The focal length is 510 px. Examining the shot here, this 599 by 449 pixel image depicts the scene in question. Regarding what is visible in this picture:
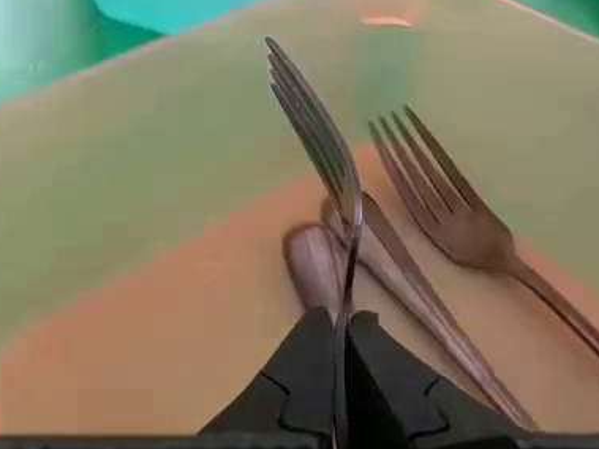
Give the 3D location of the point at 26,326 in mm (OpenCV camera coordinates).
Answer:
(-93, 35, 169)

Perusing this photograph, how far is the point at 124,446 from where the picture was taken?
34 millimetres

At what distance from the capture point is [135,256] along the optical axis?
0.609 feet

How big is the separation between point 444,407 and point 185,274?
0.444ft

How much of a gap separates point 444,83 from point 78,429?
16.8 cm

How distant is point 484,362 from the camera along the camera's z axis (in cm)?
15.4

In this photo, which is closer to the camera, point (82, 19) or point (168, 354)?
point (168, 354)

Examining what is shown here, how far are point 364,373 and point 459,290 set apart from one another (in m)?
0.109

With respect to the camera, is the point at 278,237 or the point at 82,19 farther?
the point at 82,19

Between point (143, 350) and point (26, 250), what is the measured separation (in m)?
0.048

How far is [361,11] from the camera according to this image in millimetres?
180

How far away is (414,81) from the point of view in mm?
196

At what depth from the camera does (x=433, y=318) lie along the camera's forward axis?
159mm

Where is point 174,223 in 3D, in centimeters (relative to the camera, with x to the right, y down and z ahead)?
(-4.7, 0.0, 19.1)

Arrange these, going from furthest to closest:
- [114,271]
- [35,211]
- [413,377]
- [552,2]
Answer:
[552,2] → [114,271] → [35,211] → [413,377]

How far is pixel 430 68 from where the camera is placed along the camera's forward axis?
0.190m

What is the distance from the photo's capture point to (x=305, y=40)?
0.176 metres
